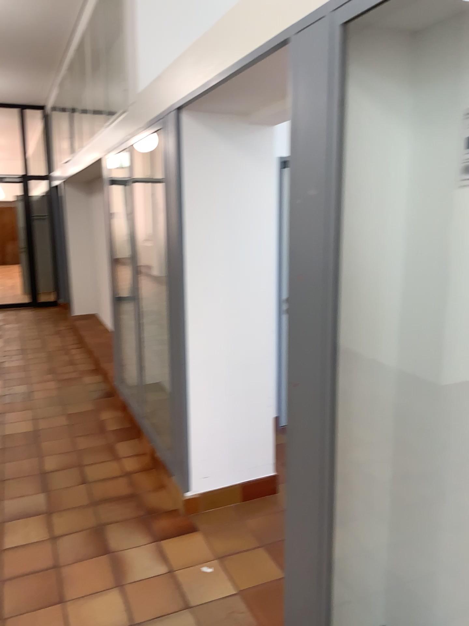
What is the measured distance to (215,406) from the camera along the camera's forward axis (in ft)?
9.53

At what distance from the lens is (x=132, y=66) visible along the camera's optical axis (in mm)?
3412

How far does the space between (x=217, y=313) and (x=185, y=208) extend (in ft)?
1.92

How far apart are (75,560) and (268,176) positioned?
7.10ft

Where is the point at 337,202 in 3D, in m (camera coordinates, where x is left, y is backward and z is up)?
(-0.30, -1.51, 0.30)

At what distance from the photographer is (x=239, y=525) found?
9.16ft

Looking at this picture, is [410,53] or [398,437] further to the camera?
[398,437]

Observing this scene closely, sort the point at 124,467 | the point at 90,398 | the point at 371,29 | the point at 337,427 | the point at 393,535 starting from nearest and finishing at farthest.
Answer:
the point at 371,29 → the point at 337,427 → the point at 393,535 → the point at 124,467 → the point at 90,398

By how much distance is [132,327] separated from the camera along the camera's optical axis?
14.2 feet

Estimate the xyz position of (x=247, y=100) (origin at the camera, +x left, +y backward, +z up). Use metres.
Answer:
(-0.06, -2.36, 0.93)

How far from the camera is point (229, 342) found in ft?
9.42

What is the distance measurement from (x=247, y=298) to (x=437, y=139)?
1.49 m

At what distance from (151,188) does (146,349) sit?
1.33 m

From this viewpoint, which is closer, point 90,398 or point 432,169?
point 432,169

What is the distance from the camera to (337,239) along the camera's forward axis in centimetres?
154

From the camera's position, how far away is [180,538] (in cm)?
268

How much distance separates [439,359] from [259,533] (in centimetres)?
160

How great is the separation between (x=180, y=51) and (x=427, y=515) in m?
2.80

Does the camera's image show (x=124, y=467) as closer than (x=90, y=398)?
Yes

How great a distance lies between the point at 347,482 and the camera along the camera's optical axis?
70.0 inches

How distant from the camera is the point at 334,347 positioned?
1620 millimetres

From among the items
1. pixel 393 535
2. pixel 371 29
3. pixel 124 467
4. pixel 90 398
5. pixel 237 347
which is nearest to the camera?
pixel 371 29

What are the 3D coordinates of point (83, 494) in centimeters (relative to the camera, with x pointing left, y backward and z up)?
(90, -311, -112)
